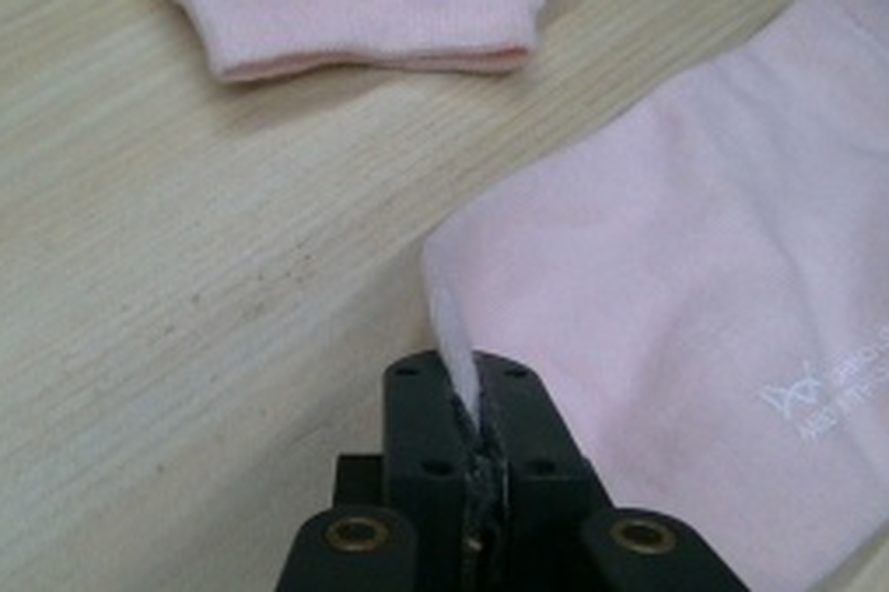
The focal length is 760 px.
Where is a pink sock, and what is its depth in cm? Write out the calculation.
Pixel: (292, 15)
Endpoints: (194, 19), (533, 19)
Apparent size = 533 − 194 = 339 px
Physical size ≈ 6.5 cm
Distance = focal length × physical size / apparent size = 760 × 6.5 / 339 = 14.6 cm
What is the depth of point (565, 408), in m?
0.108
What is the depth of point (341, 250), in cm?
13.4
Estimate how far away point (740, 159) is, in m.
0.136
